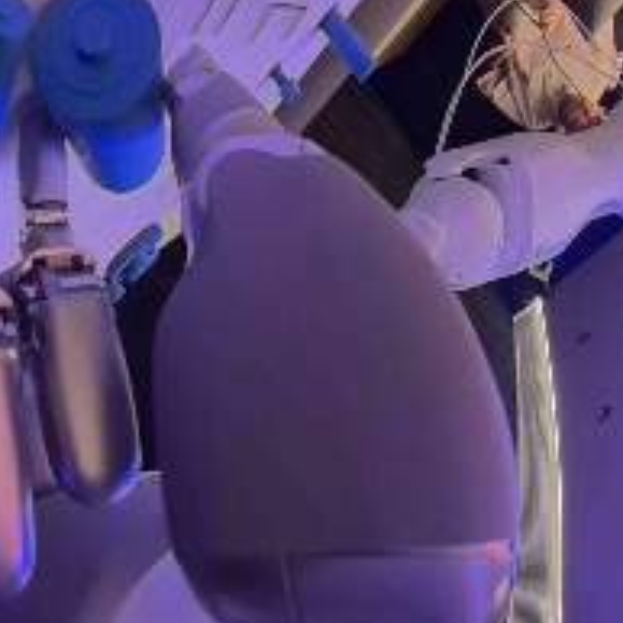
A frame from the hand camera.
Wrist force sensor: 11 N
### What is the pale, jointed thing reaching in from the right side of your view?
Part of a robot arm

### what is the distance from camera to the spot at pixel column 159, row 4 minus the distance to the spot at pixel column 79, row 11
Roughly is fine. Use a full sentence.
Along the optical axis, the spot at pixel column 159, row 4 lies beyond the spot at pixel column 79, row 11 by 3 cm.

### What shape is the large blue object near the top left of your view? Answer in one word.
Cylinder

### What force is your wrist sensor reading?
My wrist force sensor reads 11 N.

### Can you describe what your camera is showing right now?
Under purplish light, a large smooth robot part fills the middle of the view, with gripper fingers at the left, blue items on a pale surface at the top left and a white robot arm at the right.

